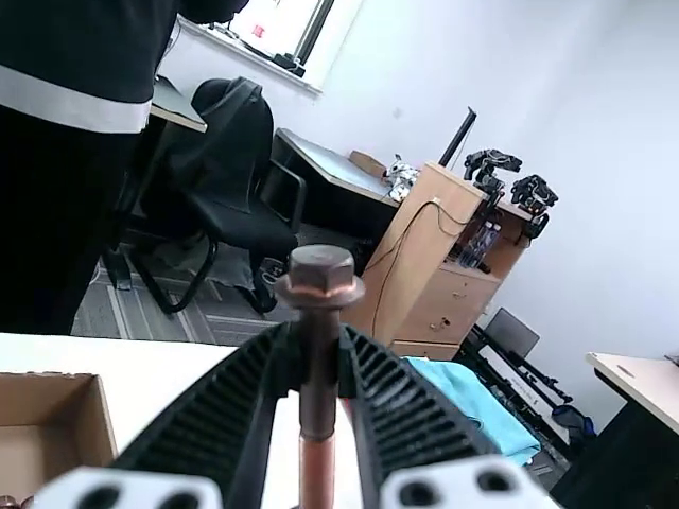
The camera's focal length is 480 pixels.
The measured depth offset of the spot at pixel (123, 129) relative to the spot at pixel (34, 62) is 0.13 m.
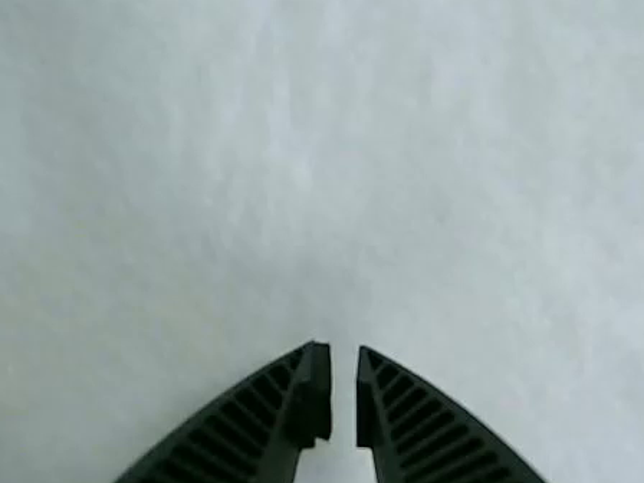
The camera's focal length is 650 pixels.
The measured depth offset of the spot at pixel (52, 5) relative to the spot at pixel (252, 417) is 0.05 m.
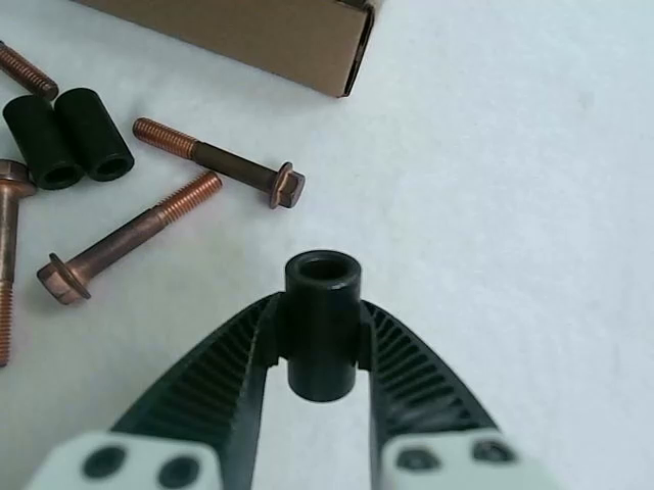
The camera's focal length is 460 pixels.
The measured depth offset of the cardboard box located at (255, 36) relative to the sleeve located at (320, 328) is 0.07 m.
